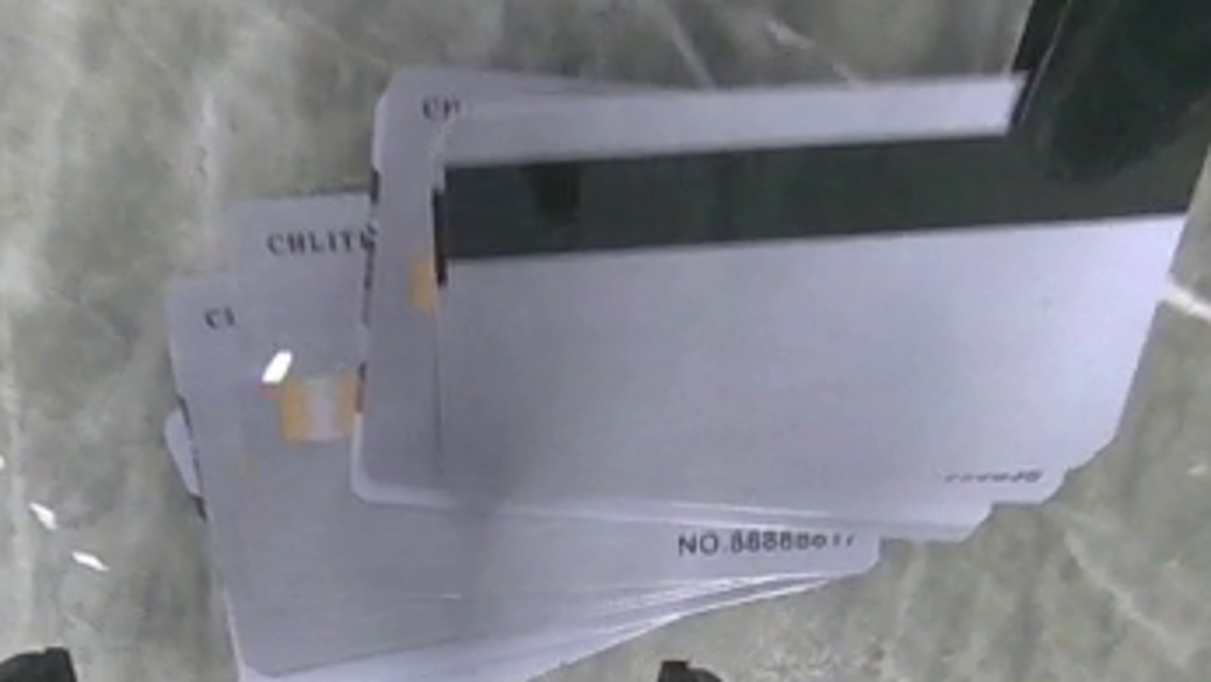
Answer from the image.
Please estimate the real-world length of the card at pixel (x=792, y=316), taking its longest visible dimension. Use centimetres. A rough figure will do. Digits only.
9
